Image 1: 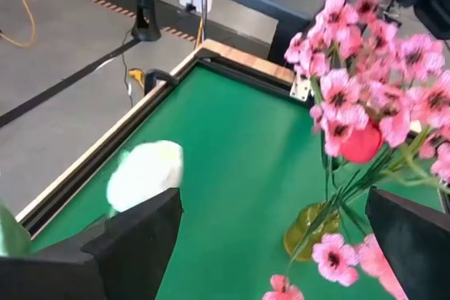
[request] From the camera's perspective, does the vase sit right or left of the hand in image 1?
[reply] Right.
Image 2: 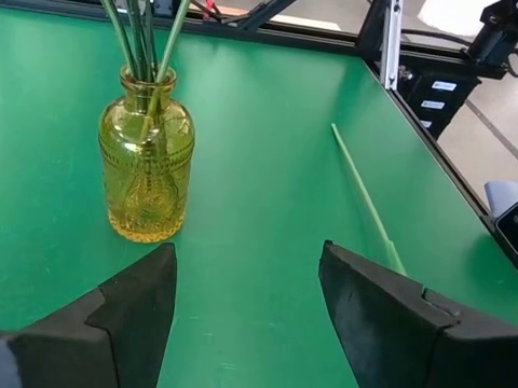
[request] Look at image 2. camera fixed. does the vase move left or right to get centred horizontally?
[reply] Right.
